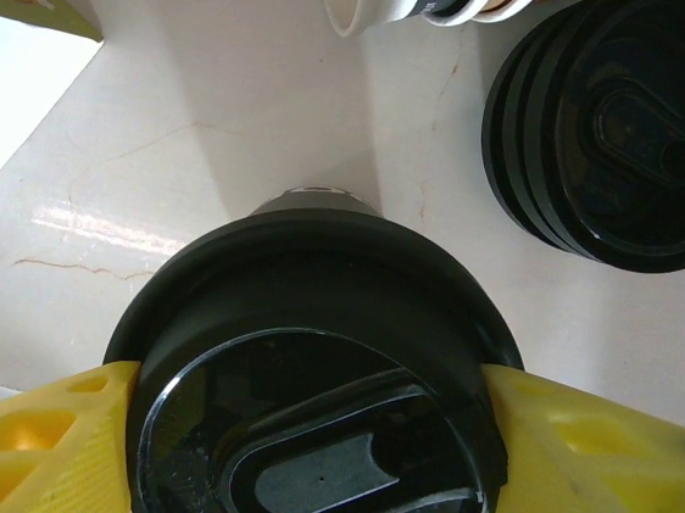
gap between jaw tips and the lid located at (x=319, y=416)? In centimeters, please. Roughly 1.5 cm
